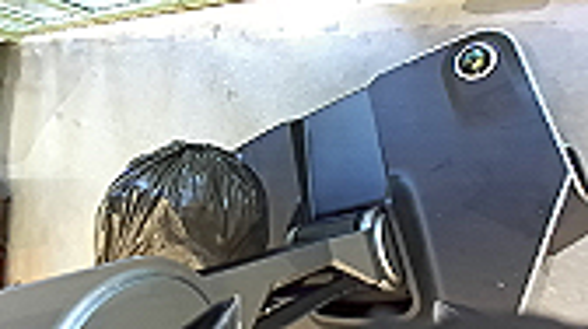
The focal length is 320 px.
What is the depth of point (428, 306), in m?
0.45
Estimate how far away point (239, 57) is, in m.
1.15
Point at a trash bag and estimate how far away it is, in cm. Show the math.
Pixel: (183, 211)
Endpoints: (108, 199), (265, 210)
Apparent size = sqrt((265 - 108)^2 + (210 - 199)^2) = 157 px
Physical size ≈ 20.4 cm
Distance = focal length * physical size / apparent size = 320 * 20.4 / 157 = 41.6 cm
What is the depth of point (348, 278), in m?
0.40
